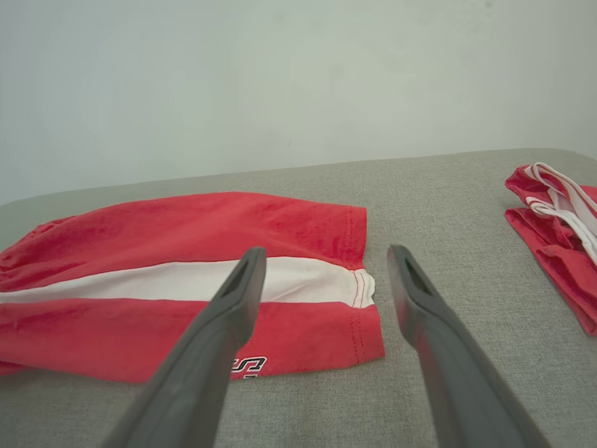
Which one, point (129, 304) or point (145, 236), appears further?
point (145, 236)

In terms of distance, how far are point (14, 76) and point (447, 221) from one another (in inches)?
34.22

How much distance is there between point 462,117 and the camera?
0.576 meters

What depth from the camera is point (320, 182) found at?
0.405m

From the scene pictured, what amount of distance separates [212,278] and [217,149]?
20.35 inches

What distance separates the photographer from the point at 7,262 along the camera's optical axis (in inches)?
10.34

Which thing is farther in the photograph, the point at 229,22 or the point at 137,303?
the point at 229,22

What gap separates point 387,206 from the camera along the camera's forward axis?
0.319m

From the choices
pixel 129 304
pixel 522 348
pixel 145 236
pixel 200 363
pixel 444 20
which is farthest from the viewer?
pixel 444 20

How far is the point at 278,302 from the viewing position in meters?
0.215

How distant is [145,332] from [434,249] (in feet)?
0.744

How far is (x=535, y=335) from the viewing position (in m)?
0.173

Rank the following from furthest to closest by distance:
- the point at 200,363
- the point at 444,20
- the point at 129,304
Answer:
the point at 444,20 → the point at 129,304 → the point at 200,363

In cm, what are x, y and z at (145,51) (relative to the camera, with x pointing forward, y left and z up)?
(62.0, 28.1, 31.7)

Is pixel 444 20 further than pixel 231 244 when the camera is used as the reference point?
Yes

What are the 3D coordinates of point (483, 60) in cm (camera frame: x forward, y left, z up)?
(52.8, -33.2, 29.6)

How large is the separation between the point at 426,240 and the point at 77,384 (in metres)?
0.284

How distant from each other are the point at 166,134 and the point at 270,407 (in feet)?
2.132

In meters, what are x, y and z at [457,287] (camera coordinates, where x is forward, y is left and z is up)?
(0.212, -0.118, -0.047)

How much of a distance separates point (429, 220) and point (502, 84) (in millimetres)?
441

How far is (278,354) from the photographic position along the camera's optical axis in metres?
0.189

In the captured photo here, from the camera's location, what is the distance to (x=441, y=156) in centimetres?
44.5

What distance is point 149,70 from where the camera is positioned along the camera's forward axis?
636mm
